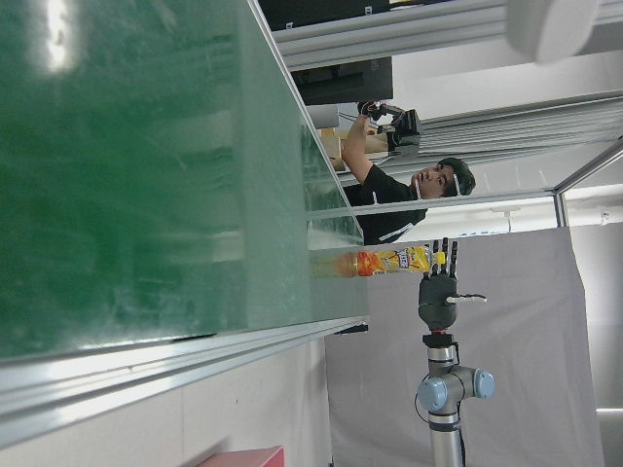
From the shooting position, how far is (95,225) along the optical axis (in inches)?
5.85

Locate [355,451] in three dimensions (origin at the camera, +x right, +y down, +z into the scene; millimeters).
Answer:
(155, 795, 1631)

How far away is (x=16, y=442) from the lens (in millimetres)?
116

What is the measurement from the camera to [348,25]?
0.625 metres

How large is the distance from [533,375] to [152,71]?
67.83 inches

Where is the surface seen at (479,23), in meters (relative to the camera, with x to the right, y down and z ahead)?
(0.230, -0.290, 0.621)

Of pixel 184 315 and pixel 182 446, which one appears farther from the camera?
pixel 182 446

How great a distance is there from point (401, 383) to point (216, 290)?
60.57 inches

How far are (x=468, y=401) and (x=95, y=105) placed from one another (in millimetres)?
1701

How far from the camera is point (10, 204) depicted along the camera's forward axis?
0.388ft

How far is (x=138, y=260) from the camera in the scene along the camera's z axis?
16.9 cm

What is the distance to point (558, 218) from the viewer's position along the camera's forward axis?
5.515 feet

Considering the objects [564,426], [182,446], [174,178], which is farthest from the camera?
[564,426]

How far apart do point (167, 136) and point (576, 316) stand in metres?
1.749

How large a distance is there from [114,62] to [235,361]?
169 millimetres

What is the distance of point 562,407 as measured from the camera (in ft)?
5.073

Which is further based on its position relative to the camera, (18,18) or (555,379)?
(555,379)

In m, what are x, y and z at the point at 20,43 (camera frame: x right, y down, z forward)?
(-0.082, -0.053, 0.126)

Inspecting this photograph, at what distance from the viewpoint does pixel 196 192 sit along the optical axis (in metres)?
0.222

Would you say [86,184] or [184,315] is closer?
[86,184]

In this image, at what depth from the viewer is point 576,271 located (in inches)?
63.94

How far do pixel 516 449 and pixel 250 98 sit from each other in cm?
164.8

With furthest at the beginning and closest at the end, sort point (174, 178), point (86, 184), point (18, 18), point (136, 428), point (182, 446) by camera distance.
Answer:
point (182, 446)
point (136, 428)
point (174, 178)
point (86, 184)
point (18, 18)
